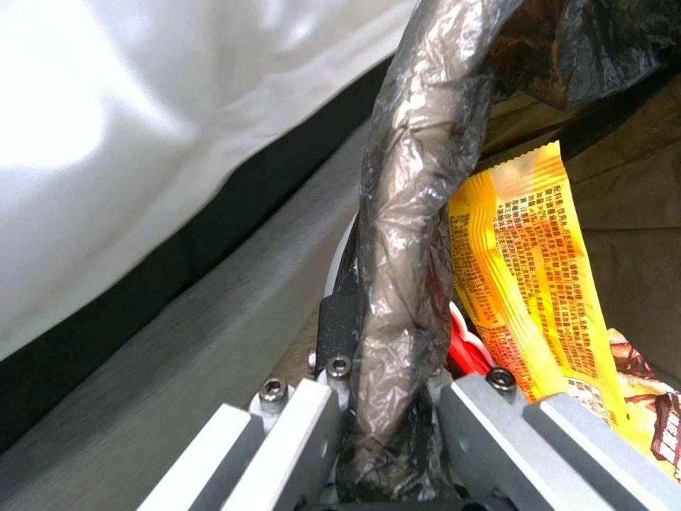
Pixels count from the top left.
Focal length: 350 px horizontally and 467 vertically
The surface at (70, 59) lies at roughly 106 mm from the camera.
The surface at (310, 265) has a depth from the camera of 399 mm.
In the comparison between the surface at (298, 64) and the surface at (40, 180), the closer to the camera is the surface at (40, 180).
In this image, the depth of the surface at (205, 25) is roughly 144 mm.
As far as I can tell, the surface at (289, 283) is 367 mm from the camera.
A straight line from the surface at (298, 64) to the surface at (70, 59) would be 144 mm long.
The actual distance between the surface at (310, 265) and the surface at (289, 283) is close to 41 mm.
